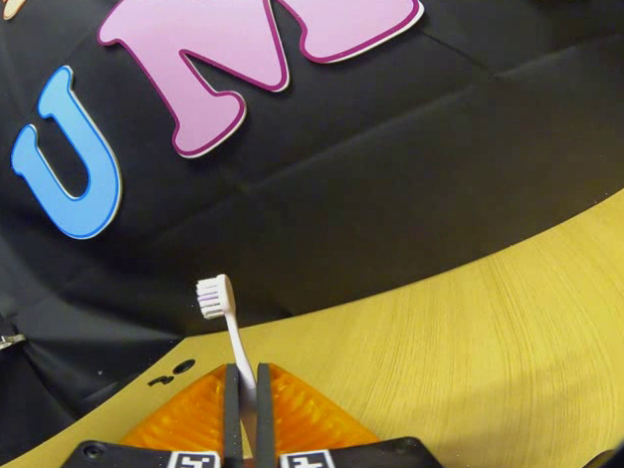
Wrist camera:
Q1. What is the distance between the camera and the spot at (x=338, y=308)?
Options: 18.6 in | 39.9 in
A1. 18.6 in

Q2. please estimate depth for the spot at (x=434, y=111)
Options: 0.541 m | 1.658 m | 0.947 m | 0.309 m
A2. 0.309 m

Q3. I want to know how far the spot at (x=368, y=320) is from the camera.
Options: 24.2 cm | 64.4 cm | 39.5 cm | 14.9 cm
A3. 39.5 cm

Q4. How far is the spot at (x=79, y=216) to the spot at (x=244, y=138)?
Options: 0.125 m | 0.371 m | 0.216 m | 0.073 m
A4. 0.371 m

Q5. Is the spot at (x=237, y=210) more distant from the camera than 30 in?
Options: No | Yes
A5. No

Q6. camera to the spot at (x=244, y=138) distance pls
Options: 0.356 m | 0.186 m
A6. 0.356 m

